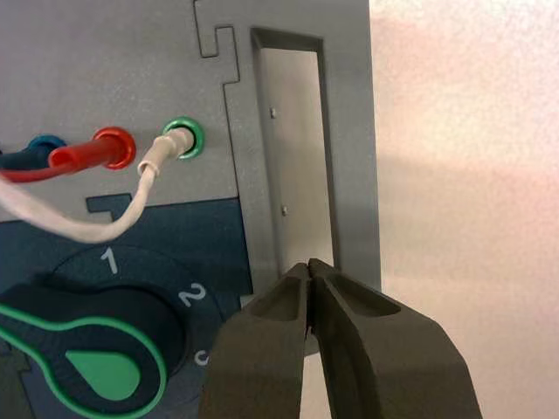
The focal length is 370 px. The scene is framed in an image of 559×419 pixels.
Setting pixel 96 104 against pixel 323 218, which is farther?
pixel 323 218

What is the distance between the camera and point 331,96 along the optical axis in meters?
0.123

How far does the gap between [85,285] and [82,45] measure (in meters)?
0.084

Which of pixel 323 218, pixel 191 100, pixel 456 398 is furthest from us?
pixel 323 218

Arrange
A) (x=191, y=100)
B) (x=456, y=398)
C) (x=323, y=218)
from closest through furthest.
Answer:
(x=456, y=398) < (x=191, y=100) < (x=323, y=218)

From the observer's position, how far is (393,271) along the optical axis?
9.08 inches

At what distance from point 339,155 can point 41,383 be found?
0.152m

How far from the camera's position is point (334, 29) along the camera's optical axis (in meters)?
0.118

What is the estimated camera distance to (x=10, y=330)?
123mm

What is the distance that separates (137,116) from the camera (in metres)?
0.124

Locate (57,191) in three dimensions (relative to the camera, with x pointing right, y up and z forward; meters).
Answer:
(-0.078, 0.006, 0.132)

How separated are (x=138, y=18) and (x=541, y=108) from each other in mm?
209

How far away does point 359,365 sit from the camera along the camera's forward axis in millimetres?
79

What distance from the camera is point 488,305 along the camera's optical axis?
236mm

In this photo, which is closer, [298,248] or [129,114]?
[129,114]

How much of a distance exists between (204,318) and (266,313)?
59 mm

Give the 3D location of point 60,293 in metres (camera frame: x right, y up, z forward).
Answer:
(-0.079, -0.031, 0.136)

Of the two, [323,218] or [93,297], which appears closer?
[93,297]

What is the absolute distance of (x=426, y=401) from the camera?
0.226 feet

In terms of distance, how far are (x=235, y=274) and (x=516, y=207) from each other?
17.9 cm

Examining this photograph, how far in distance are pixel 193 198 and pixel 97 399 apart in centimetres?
7.7

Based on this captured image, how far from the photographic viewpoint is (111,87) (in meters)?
0.122

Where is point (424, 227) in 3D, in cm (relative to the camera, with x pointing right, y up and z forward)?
(8.8, -1.1, 22.3)
